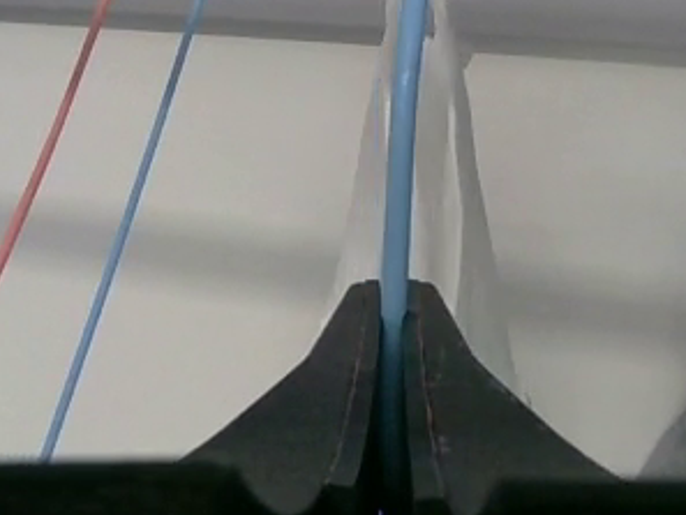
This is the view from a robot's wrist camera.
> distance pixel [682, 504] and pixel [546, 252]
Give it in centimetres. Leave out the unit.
61.0
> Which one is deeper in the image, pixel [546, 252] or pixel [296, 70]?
pixel [296, 70]
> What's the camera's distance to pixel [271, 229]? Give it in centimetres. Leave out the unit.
67.9
